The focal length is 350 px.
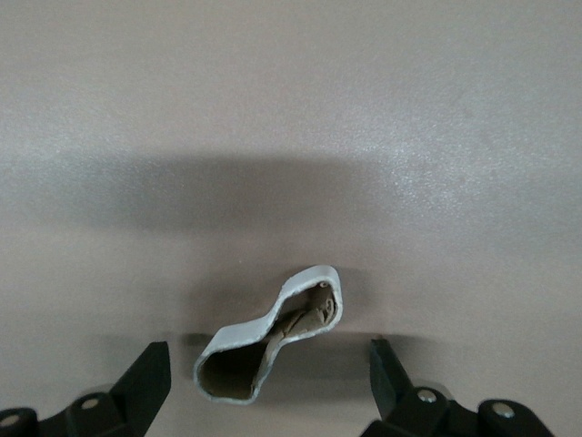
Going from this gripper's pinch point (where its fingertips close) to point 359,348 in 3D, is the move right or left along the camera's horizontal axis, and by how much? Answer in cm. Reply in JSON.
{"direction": "right", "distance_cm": 3.9}

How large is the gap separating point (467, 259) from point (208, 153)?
0.367 ft

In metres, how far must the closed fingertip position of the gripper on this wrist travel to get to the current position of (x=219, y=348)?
0.034

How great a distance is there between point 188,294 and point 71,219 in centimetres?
6.0

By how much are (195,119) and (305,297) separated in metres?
0.083

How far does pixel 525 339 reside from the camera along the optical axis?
14.1 cm

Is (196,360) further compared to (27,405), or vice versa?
(27,405)

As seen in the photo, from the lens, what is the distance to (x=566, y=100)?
129 mm

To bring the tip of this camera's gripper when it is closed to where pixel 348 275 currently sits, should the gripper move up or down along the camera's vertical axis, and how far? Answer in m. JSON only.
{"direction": "up", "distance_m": 0.037}

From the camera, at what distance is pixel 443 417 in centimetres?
9.6

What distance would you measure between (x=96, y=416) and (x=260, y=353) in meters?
0.063

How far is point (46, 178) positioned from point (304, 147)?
0.110m

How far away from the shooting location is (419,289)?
0.142m

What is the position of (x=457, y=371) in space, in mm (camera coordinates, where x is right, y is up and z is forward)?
(68, -63, 144)

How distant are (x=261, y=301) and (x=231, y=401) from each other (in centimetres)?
4.1

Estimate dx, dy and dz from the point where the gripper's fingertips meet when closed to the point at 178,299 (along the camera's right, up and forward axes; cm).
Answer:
(-3.8, 2.6, -1.4)

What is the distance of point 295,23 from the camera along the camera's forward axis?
5.26 inches

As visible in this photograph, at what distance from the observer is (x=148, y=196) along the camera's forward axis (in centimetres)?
14.6

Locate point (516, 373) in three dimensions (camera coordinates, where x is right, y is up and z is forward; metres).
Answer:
(0.092, -0.063, 0.143)

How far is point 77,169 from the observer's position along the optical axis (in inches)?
5.78

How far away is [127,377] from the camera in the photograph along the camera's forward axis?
0.393 ft

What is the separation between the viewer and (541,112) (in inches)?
5.14

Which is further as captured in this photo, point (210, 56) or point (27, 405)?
point (27, 405)

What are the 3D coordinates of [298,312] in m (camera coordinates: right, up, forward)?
(0.002, -0.037, 0.141)
